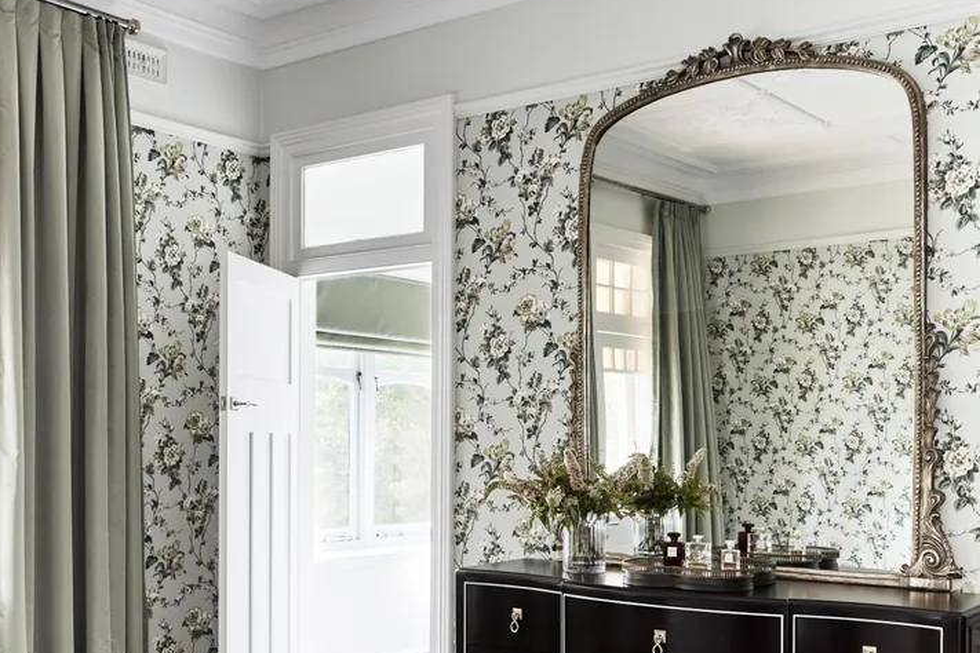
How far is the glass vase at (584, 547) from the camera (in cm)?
362.1
